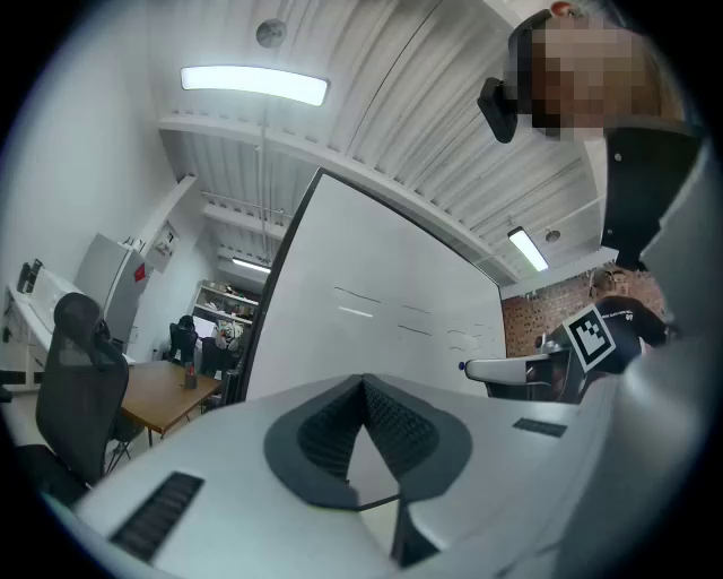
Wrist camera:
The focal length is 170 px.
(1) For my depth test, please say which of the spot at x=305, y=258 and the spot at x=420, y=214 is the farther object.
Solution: spot at x=420, y=214
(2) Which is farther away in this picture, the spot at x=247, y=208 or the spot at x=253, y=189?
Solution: spot at x=247, y=208
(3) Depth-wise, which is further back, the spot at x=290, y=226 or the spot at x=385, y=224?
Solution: spot at x=385, y=224
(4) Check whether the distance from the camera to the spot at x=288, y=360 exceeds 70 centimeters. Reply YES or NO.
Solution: NO
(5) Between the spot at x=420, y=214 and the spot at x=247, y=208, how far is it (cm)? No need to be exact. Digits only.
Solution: 275
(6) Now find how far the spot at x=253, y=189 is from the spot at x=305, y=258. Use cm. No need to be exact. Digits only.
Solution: 263
